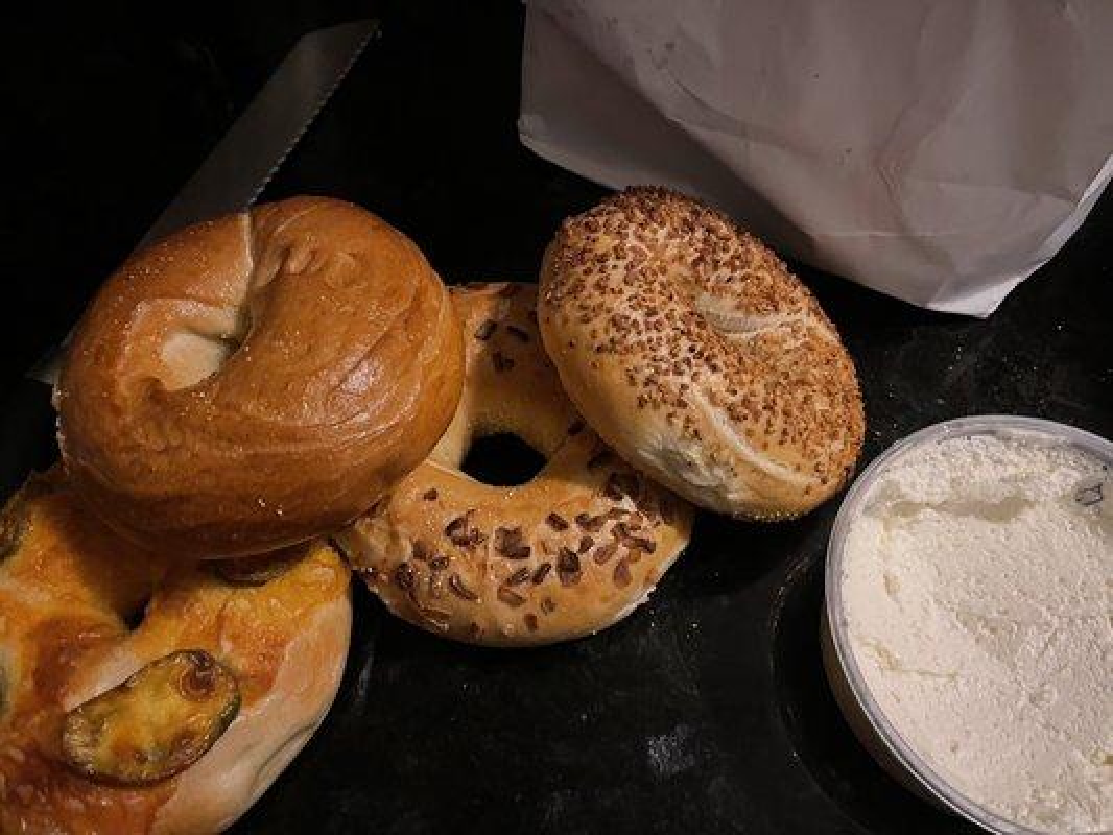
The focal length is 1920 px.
(1) Need depth of the bagel near (259, 380) from the camera. A rough figure will do. Say it as you would aloud.
Solution: forty-nine centimetres
(2) What does the bagel near (259, 380) measure across? A rough figure will do. Say it as you would aloud.
Solution: eleven centimetres
(3) Calculate the distance from the bread knife near (257, 140) to the bagel near (259, 380). A rough figure will do. Say it as you would aloud.
Solution: seventeen centimetres
(4) Distance of the bagel hole near (502, 460) from the lens? A rough figure will do. Say it as you would aloud.
Solution: fifty-seven centimetres
